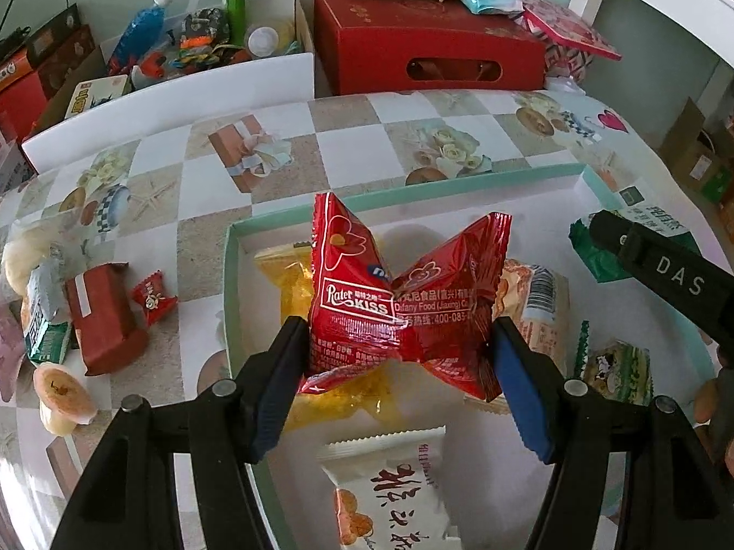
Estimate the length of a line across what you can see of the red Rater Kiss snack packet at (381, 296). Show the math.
Real span ≈ 5.7 cm
Edge pixels: (314, 292), (493, 303)
Span in pixels = √((493 − 314)² + (303 − 292)²) = 179 px
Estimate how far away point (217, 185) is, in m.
0.24
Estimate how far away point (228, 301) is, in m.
0.16
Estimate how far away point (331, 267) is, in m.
0.10
